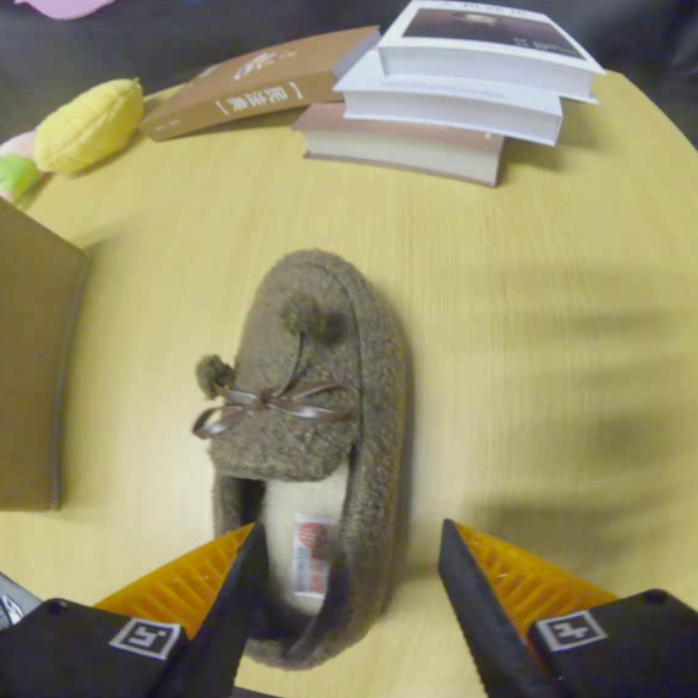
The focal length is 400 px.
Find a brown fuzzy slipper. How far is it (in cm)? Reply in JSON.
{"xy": [306, 422], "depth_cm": 15.5}
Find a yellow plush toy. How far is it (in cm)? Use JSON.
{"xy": [83, 132], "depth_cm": 31.3}
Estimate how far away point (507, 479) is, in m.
0.20
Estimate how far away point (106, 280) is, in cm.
31.0
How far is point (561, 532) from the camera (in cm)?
18.7
